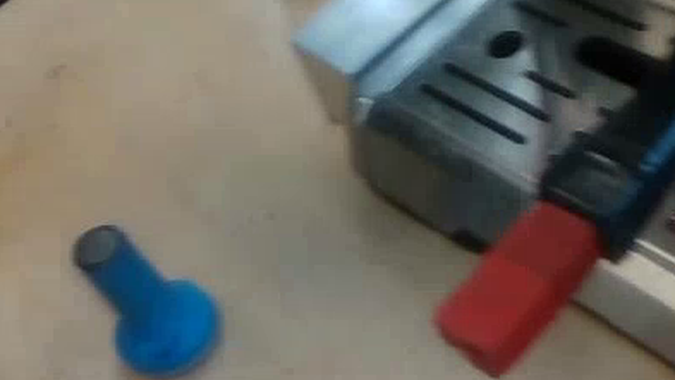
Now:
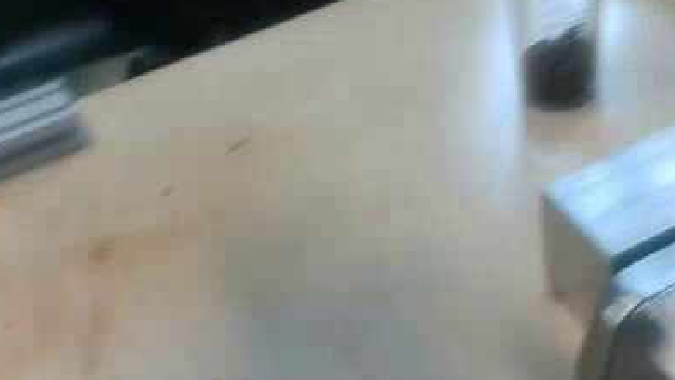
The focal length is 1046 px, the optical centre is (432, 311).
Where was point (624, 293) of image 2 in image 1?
[363, 98]
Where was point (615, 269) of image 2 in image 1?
[354, 82]
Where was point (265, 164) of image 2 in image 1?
[82, 80]
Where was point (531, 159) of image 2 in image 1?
[292, 21]
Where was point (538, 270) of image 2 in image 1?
[314, 104]
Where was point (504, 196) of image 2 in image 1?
[277, 56]
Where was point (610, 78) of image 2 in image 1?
out of view
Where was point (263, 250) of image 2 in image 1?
[100, 146]
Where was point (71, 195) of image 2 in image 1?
out of view
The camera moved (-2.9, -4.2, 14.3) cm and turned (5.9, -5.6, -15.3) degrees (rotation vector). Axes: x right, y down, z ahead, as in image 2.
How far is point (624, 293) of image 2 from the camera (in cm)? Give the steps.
In image 1: (363, 98)
Lens distortion: small
Corrected for the turn = (363, 98) rotated by (-5.9, 5.6, 15.3) degrees = (508, 210)
Disparity in x = 508 - 624 = -116 px
Pixels from centre = 508 - 432 = 76 px
Depth = (focal length * move right - pixels from centre * move ahead) / disparity = (1046 * (-2.9) - 76 * 14.3) / (-116) = (-3033.4 - 1086.8) / (-116) = -4120.2 / (-116) = 35.5 cm
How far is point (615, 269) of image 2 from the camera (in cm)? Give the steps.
In image 1: (354, 82)
Lens distortion: small
Corrected for the turn = (354, 82) rotated by (-5.9, 5.6, 15.3) degrees = (504, 193)
Disparity in x = 504 - 615 = -111 px
Pixels from centre = 504 - 432 = 72 px
Depth = (focal length * move right - pixels from centre * move ahead) / disparity = (1046 * (-2.9) - 72 * 14.3) / (-111) = (-3033.4 - 1029.6) / (-111) = -4063 / (-111) = 36.6 cm
